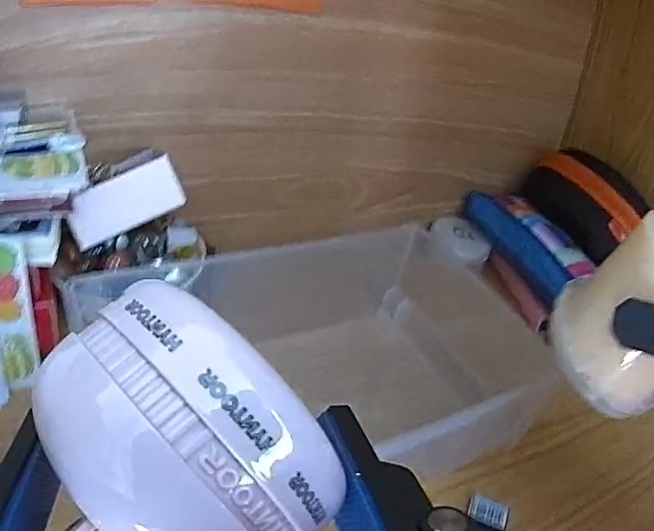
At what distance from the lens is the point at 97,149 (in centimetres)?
34.4

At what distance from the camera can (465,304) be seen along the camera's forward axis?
0.361m

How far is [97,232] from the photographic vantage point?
30.1 centimetres

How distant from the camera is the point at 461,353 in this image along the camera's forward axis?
373 mm

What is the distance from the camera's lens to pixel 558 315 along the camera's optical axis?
0.206 m

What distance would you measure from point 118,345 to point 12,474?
1.19 inches

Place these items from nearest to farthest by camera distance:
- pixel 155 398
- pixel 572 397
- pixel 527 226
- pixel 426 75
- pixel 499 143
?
pixel 155 398 < pixel 572 397 < pixel 426 75 < pixel 527 226 < pixel 499 143

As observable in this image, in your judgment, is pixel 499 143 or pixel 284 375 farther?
pixel 499 143

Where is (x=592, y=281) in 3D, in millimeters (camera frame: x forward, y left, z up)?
(198, -109, -5)

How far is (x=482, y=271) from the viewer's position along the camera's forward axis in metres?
0.521

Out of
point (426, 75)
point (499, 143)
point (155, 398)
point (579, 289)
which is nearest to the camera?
point (155, 398)

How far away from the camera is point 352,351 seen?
384 millimetres

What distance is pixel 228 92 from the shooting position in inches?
14.49

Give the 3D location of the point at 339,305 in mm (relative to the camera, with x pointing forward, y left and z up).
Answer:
(396, -10, -29)

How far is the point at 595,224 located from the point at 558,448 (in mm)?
203

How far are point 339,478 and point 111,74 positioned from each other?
1.046 feet

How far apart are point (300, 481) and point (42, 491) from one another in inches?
1.97

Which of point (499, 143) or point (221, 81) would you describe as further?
point (499, 143)

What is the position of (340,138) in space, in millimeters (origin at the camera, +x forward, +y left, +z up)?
(432, -14, 104)

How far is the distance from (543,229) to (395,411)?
23.6cm

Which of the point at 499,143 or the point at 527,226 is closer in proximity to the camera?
the point at 527,226

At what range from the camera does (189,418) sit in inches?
3.18

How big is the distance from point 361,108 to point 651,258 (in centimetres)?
29.5
